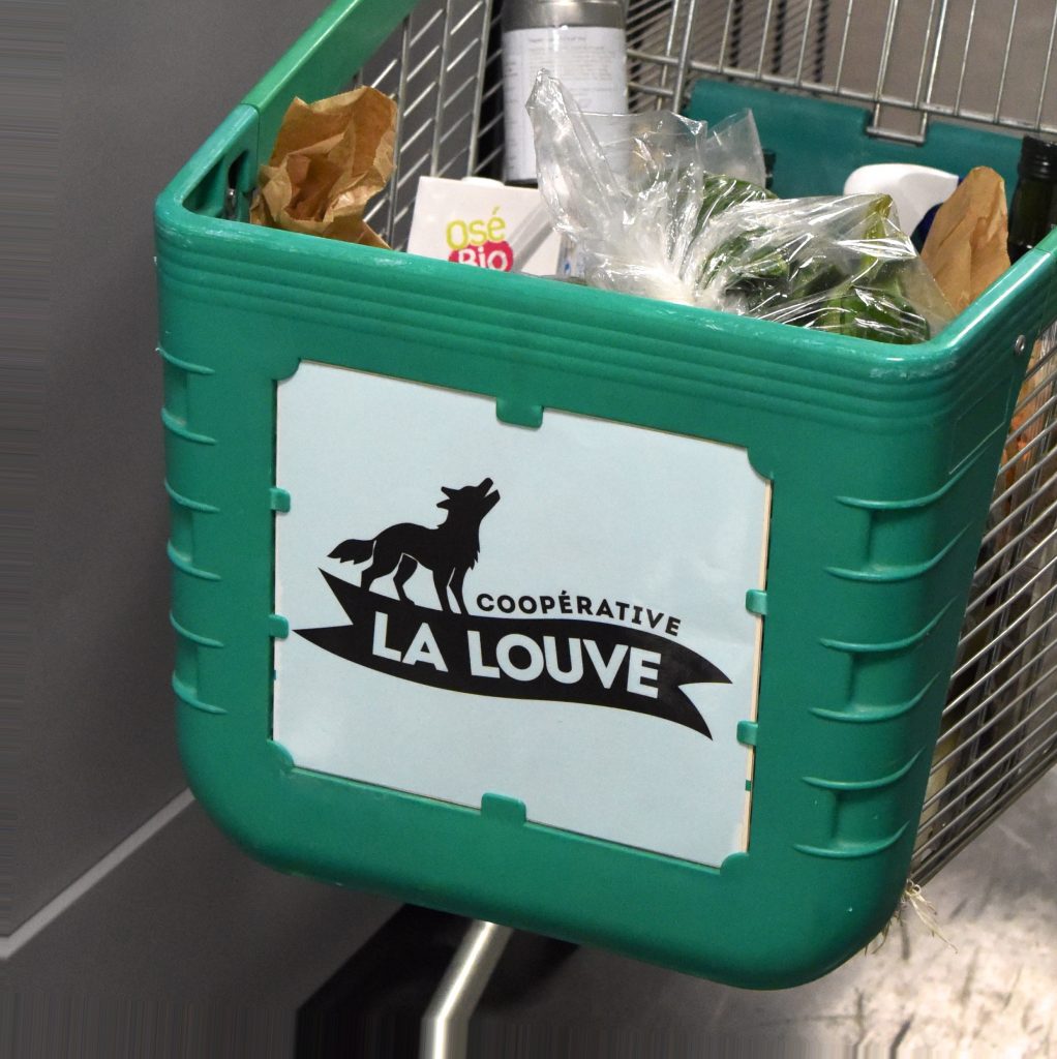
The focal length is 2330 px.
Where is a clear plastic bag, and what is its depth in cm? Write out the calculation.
Position in the image: (721, 223)
Opposite edges: (537, 147), (950, 315)
Span in pixels = √((950 - 537)² + (315 - 147)²) = 446 px
Actual span ≈ 28.3 cm
Depth = focal length · actual span / span in pixels = 2330 · 28.3 / 446 = 147.8 cm
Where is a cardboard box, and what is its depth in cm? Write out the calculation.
Position in the image: (479, 224)
Opposite edges: (415, 208), (560, 246)
Span in pixels = √((560 - 415)² + (246 - 208)²) = 150 px
Actual span ≈ 11.1 cm
Depth = focal length · actual span / span in pixels = 2330 · 11.1 / 150 = 172.4 cm
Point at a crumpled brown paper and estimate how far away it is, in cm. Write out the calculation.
Position in the image: (328, 168)
Opposite edges: (289, 231), (378, 91)
Span in pixels = √((378 - 289)² + (231 - 91)²) = 166 px
Actual span ≈ 11.1 cm
Depth = focal length · actual span / span in pixels = 2330 · 11.1 / 166 = 155.8 cm
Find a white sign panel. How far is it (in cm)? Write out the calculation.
Position in the image: (519, 609)
Opposite edges: (277, 474), (748, 753)
Span in pixels = √((748 - 277)² + (753 - 474)²) = 547 px
Actual span ≈ 33.2 cm
Depth = focal length · actual span / span in pixels = 2330 · 33.2 / 547 = 141.4 cm
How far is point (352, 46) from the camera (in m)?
1.626
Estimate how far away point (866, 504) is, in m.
1.319
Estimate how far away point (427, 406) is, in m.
1.387
